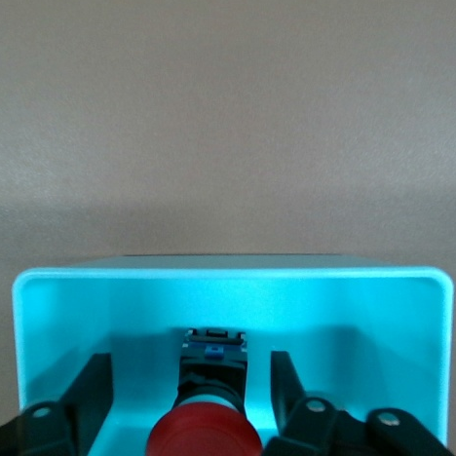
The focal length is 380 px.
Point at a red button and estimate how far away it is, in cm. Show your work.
Position in the image: (205, 432)
Endpoints: (153, 428), (253, 428)
Size in the image = 253 − 153 = 100 px
Actual size ≈ 3.2 cm
Distance = focal length × actual size ÷ size in the image = 380 × 3.2 ÷ 100 = 12.2 cm
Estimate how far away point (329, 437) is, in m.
0.098
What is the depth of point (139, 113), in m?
0.187
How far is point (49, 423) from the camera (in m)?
0.106
